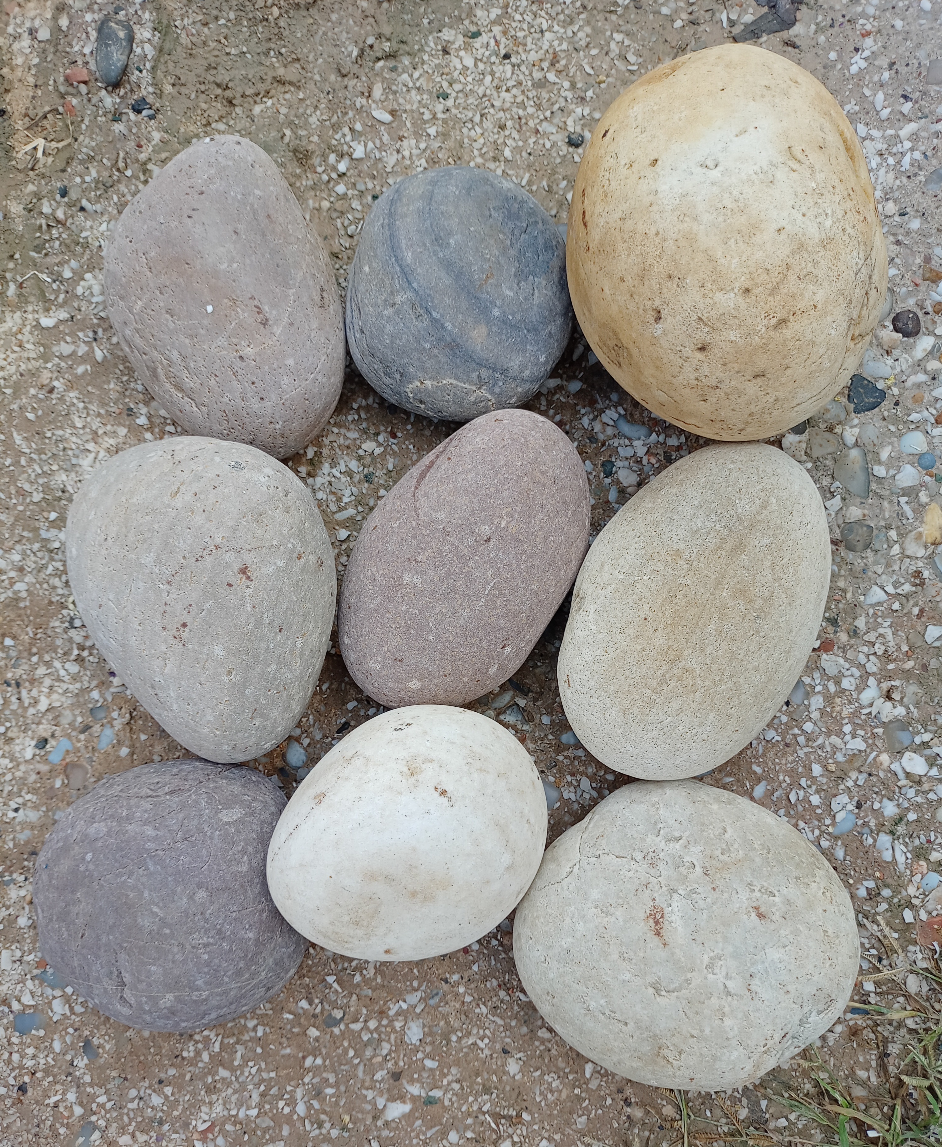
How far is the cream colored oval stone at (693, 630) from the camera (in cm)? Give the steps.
Edge pixels: (693, 452), (693, 777)
Real size ≈ 13.9 cm
Size in the image = 777 - 452 = 325 px
Focal length ≈ 880 px
Distance = focal length × real size / size in the image = 880 × 13.9 / 325 = 37.6 cm
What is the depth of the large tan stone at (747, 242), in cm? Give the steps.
Edge pixels: (728, 44), (728, 440)
Real size ≈ 14.7 cm
Size in the image = 440 - 44 = 396 px
Distance = focal length × real size / size in the image = 880 × 14.7 / 396 = 32.7 cm
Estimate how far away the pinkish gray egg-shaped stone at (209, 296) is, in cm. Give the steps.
Edge pixels: (228, 134), (230, 441)
Real size ≈ 13.0 cm
Size in the image = √((230 - 228)² + (441 - 134)²) = 307 px
Distance = focal length × real size / size in the image = 880 × 13.0 / 307 = 37.3 cm
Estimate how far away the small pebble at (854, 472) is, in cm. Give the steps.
Edge pixels: (855, 447), (855, 495)
Real size ≈ 2.4 cm
Size in the image = 495 - 447 = 48 px
Distance = focal length × real size / size in the image = 880 × 2.4 / 48 = 44.0 cm
